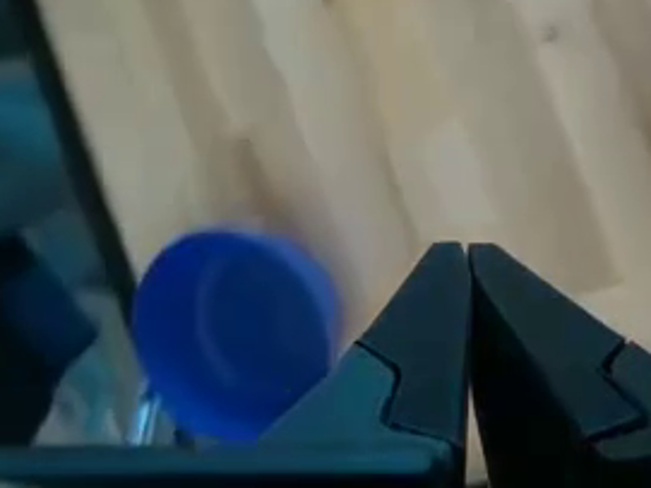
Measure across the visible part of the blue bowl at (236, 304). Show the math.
Physical size ≈ 11.5 cm
Edge pixels: (156, 392), (308, 256)
Size in the image = √((308 − 156)² + (392 − 256)²) = 204 px
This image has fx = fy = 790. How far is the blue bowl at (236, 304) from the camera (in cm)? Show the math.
Depth = focal length × physical size ÷ size in the image = 790 × 11.5 ÷ 204 = 44.5 cm
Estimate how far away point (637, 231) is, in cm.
37.3
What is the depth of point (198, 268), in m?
0.442
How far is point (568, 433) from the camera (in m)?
0.065
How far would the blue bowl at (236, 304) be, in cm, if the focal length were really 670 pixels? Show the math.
Depth = focal length × physical size ÷ size in the image = 670 × 11.5 ÷ 204 = 37.8 cm
